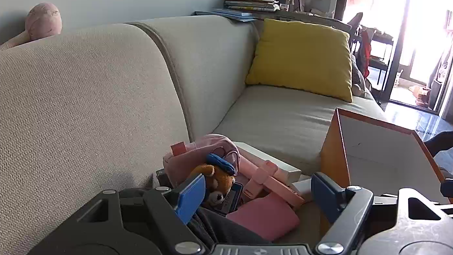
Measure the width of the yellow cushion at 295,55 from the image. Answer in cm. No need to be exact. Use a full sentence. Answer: The yellow cushion at 295,55 has a width of 41 cm.
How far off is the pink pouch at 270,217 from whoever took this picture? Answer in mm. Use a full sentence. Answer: The pink pouch at 270,217 lies at roughly 351 mm from the camera.
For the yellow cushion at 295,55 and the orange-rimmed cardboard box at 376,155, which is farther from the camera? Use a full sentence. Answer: Comparing the orange-rimmed cardboard box at 376,155 and the yellow cushion at 295,55, the more distant object is the yellow cushion.
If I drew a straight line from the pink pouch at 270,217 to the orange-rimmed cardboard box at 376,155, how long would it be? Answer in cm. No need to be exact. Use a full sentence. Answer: A string stretched from the pink pouch at 270,217 to the orange-rimmed cardboard box at 376,155 would measure 35 cm.
